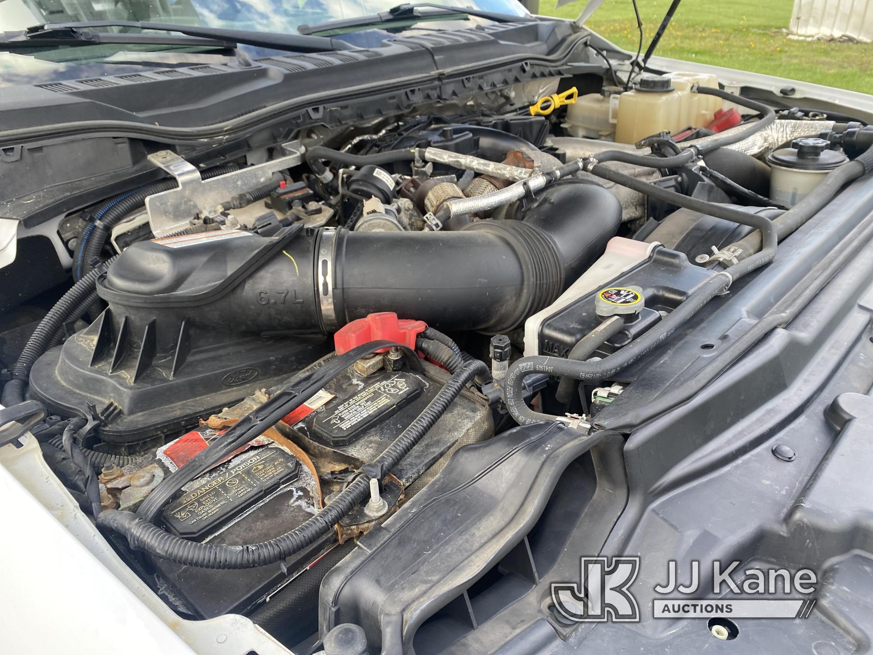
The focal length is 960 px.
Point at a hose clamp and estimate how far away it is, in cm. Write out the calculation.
Position in the image: (326, 277)
Edge pixels: (325, 227), (327, 331)
Apparent size = √((327 - 325)² + (331 - 227)²) = 104 px
Real size ≈ 11.0 cm
Depth = focal length × real size / apparent size = 960 × 11.0 / 104 = 101.5 cm
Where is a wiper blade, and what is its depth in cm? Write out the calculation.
Position in the image: (210, 33)
Edge pixels: (29, 28), (352, 46)
Apparent size = √((352 - 29)² + (46 - 28)²) = 324 px
Real size ≈ 45.3 cm
Depth = focal length × real size / apparent size = 960 × 45.3 / 324 = 134.2 cm
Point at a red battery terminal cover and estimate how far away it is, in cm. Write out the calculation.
Position in the image: (378, 331)
Edge pixels: (333, 337), (427, 325)
Apparent size = √((427 - 333)² + (337 - 325)²) = 95 px
Real size ≈ 9.8 cm
Depth = focal length × real size / apparent size = 960 × 9.8 / 95 = 99.0 cm
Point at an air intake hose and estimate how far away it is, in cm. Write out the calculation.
Position in the image: (363, 271)
Edge pixels: (101, 296), (600, 250)
Apparent size = √((600 - 101)² + (296 - 250)²) = 501 px
Real size ≈ 53.4 cm
Depth = focal length × real size / apparent size = 960 × 53.4 / 501 = 102.3 cm
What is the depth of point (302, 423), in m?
0.953
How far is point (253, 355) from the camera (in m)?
1.043
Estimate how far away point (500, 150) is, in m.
1.384
